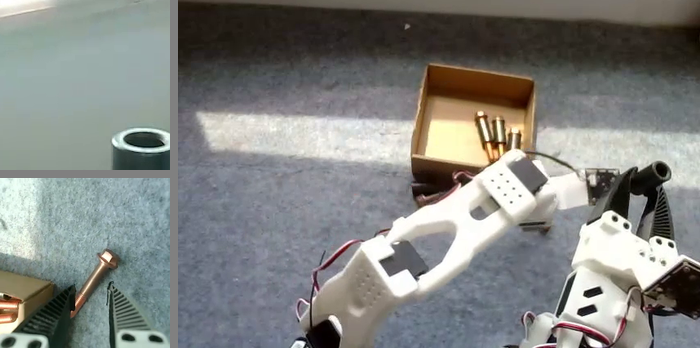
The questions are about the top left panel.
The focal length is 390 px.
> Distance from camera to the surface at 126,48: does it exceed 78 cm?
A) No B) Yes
A) No
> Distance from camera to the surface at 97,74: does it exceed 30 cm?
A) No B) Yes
B) Yes
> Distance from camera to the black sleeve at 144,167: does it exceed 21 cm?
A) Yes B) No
B) No
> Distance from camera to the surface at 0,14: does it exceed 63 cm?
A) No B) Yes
A) No
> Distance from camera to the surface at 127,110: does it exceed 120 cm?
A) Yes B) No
B) No
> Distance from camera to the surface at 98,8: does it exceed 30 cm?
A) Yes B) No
A) Yes
